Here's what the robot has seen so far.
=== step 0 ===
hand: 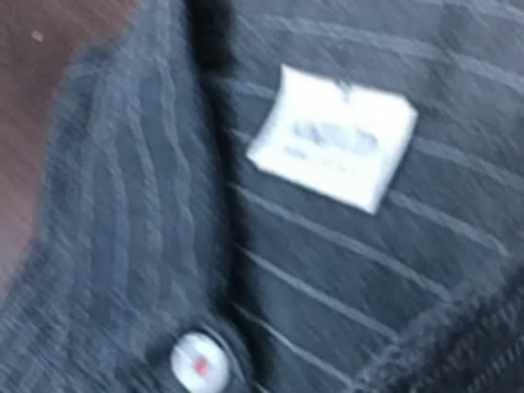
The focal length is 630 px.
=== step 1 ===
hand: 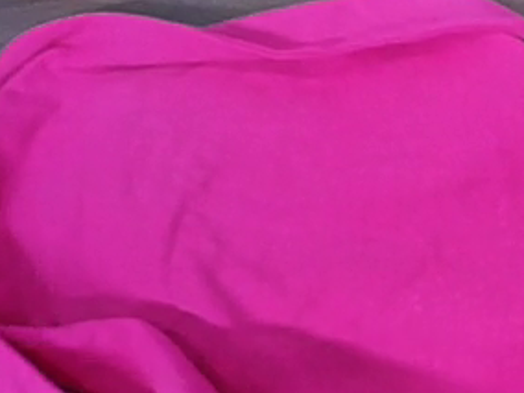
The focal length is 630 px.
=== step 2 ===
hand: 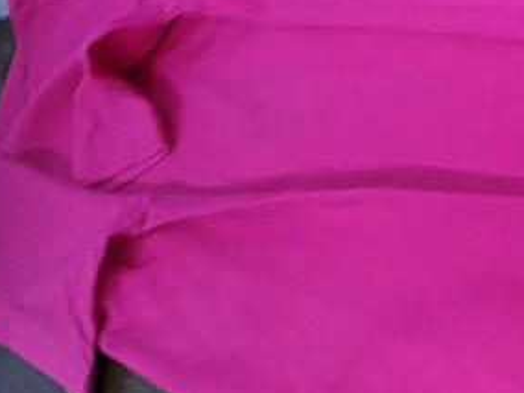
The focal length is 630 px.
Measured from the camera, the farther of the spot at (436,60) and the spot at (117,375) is the spot at (117,375).
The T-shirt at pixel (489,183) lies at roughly 17.6 centimeters from the camera.
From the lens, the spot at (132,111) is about 29.0 centimeters away.
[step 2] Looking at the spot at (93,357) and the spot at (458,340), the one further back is the spot at (93,357).
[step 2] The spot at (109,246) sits 28.4 centimeters from the camera.
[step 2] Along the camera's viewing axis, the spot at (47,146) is 35.6 centimeters out.
